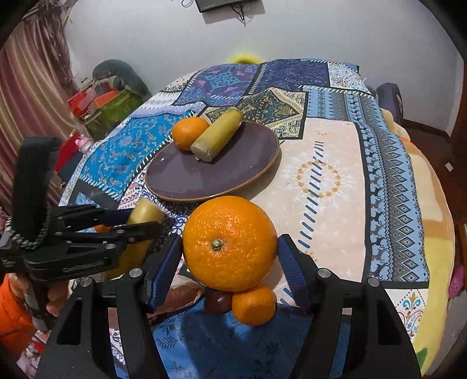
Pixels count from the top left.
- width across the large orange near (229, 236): 5.7 cm
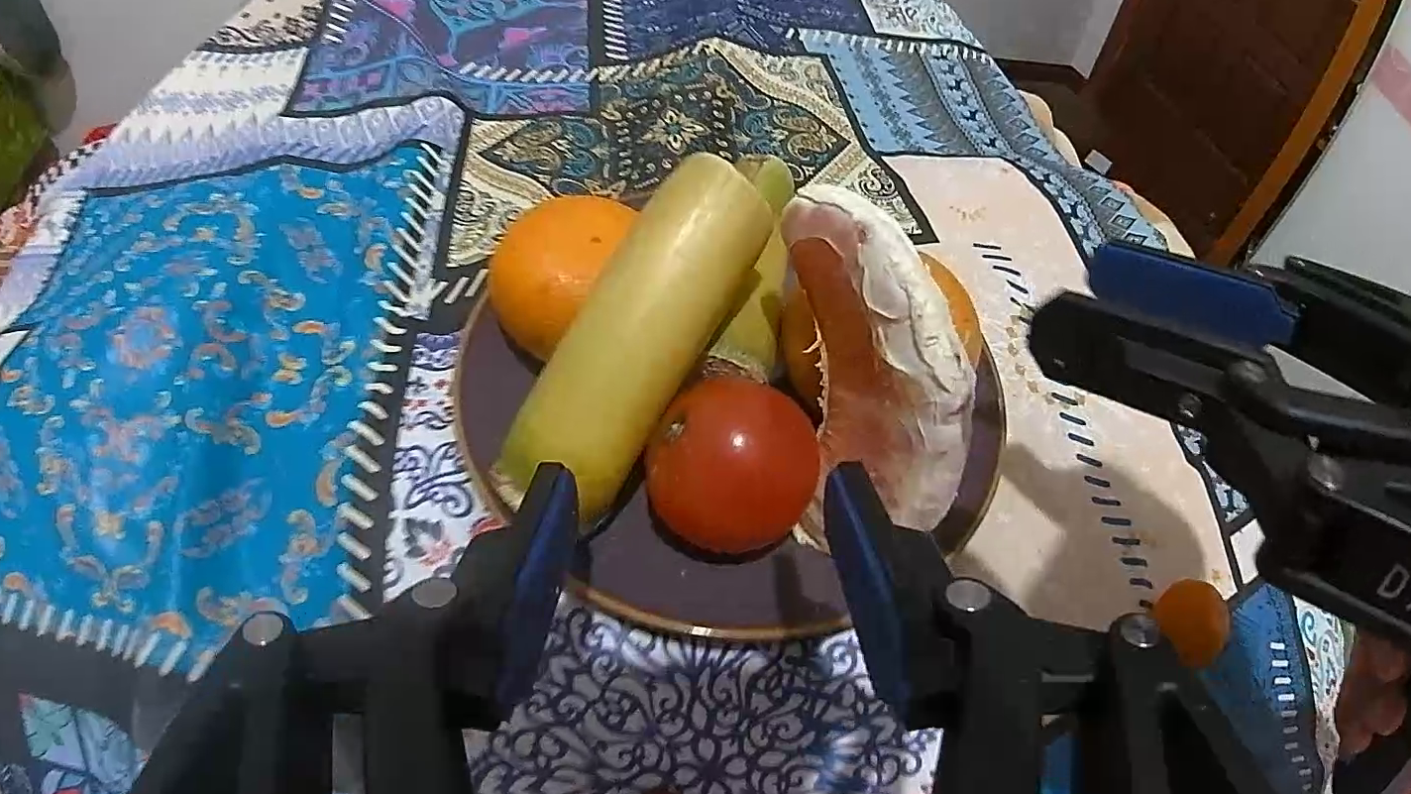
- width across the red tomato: 4.6 cm
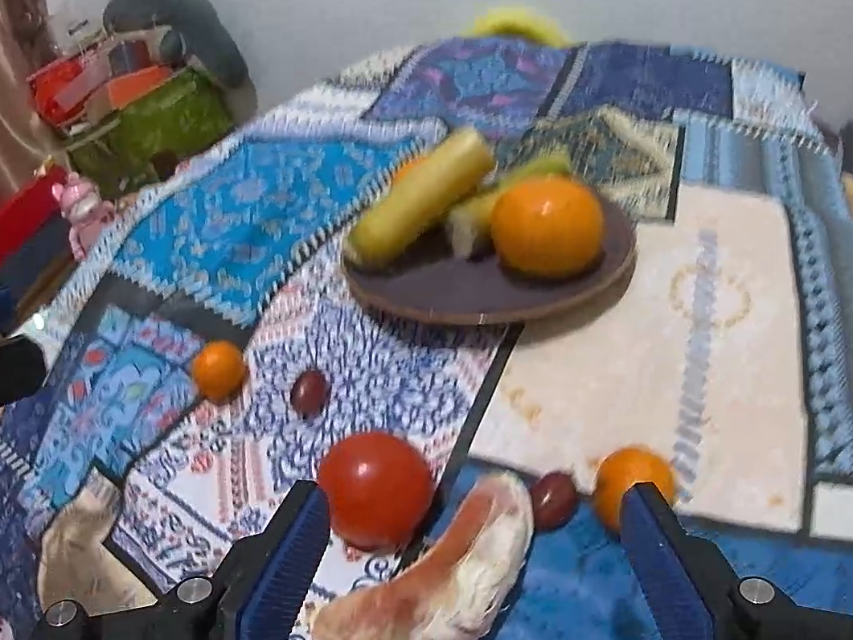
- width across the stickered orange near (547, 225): 6.7 cm
